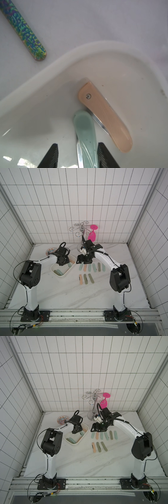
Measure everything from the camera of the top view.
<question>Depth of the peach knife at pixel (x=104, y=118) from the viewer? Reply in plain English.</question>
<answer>Estimated at 11.9 centimetres.</answer>
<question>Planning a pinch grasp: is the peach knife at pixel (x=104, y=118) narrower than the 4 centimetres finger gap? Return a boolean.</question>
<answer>True</answer>
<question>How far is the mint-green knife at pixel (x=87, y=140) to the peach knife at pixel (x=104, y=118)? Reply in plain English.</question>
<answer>They're about 3.0 centimetres apart.</answer>
